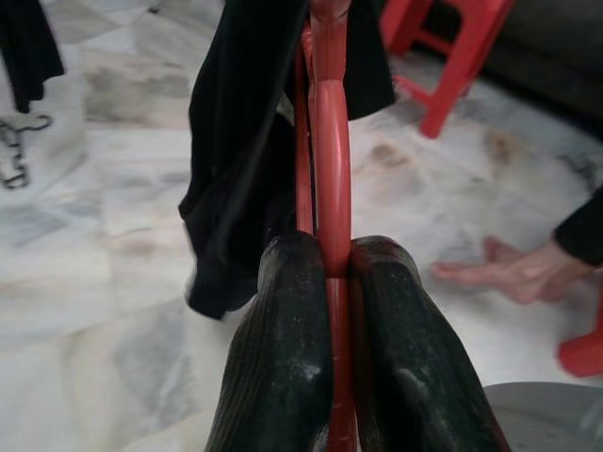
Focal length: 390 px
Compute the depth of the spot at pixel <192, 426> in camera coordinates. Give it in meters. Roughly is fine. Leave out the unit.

0.74

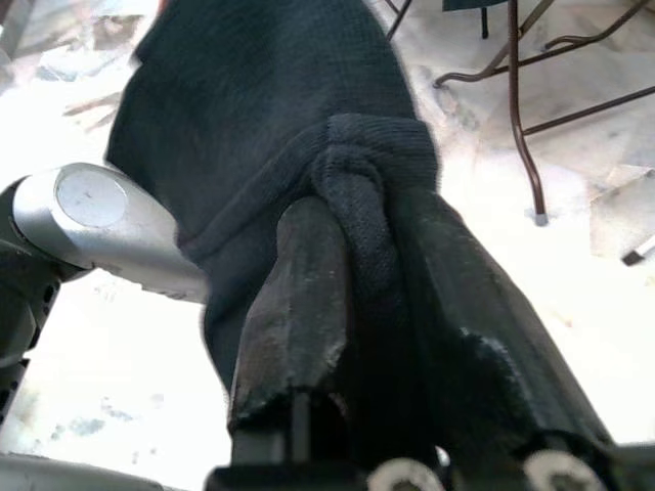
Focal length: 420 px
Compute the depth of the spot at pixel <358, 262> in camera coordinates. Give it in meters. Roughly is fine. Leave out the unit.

0.08

